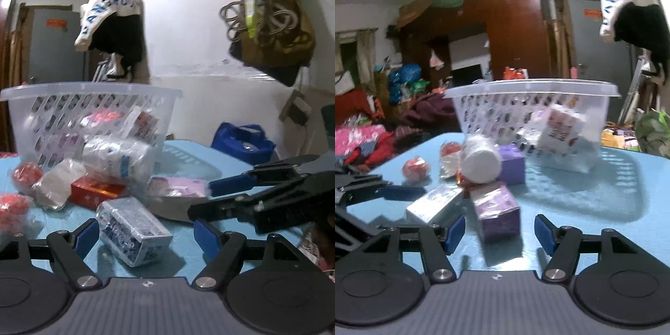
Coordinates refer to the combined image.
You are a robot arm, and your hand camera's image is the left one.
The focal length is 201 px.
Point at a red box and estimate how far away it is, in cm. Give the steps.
Position in the image: (95, 193)
Edges: (92, 209), (100, 180)
Apparent span = sqrt((100 - 92)**2 + (209 - 180)**2) = 30 px
Actual span ~ 3.1 cm
Distance from the camera = focal length * actual span / apparent span = 201 * 3.1 / 30 = 20.8 cm
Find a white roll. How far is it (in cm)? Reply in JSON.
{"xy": [116, 155], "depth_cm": 18.8}
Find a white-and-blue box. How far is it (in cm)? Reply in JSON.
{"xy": [135, 228], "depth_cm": 13.1}
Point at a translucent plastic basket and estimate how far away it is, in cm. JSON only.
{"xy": [81, 93], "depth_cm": 22.2}
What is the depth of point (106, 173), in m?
0.196
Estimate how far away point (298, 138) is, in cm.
55.4
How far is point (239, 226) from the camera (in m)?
0.197
